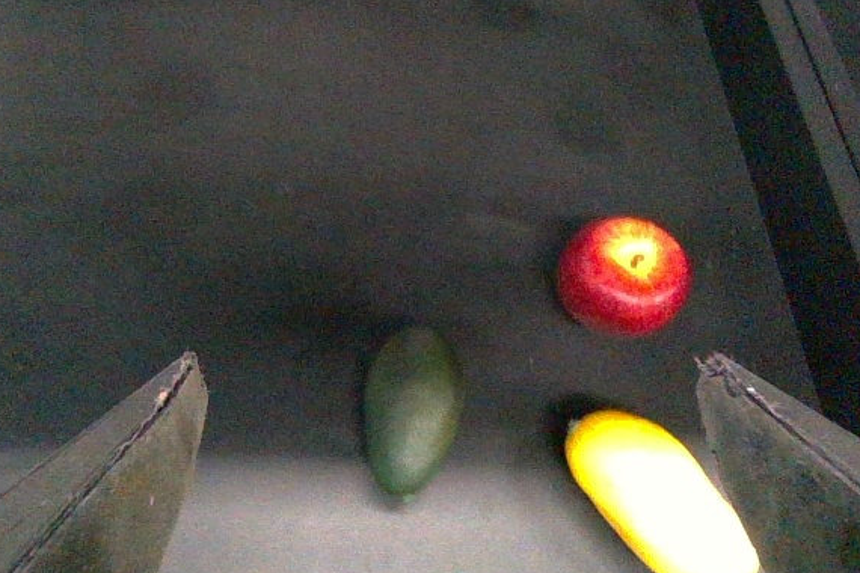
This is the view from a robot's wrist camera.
With the camera unmoved, the horizontal direction the red apple must move in to be centred is left.
compared to the green fruit @ (414, 410), the red apple is more to the right in this shot.
In the image, the mango is, relative to the green fruit @ (414, 410), on the right.
Vertical direction in the photo, the red apple to the mango: down.
For the green fruit @ (414, 410) versus the red apple in the camera frame, the vertical direction is down.
